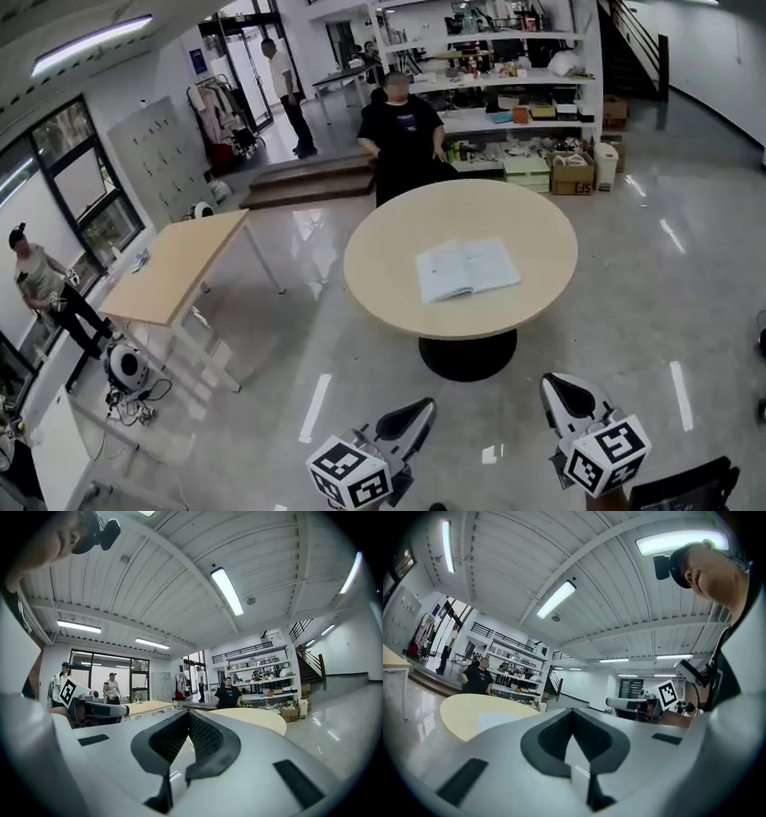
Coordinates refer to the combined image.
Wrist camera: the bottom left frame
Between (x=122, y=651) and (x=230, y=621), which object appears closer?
(x=230, y=621)

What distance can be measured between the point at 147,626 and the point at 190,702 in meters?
3.56

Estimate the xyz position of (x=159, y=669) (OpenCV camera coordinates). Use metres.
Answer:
(-1.592, 0.189, 4.767)

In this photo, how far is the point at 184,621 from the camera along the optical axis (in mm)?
2387

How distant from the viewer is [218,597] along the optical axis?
1433mm

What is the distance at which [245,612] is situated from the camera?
2.03 m

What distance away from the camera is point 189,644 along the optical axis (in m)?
3.78

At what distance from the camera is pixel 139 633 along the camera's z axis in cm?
264.7

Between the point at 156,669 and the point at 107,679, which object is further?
the point at 156,669

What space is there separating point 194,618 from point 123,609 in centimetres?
177.3

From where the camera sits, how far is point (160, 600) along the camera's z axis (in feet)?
5.22

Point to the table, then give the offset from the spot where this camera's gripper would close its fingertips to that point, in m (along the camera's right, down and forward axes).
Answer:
(257,718), offset (0.697, 0.479, 0.603)

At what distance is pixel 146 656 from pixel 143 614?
8.529 ft

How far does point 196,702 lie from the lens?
395.5 cm

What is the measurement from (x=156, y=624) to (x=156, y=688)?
2.70m

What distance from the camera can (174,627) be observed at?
2.62m

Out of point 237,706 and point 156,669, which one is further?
point 156,669

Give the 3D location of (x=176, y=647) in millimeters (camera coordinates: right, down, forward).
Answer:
(-590, -874, 4150)
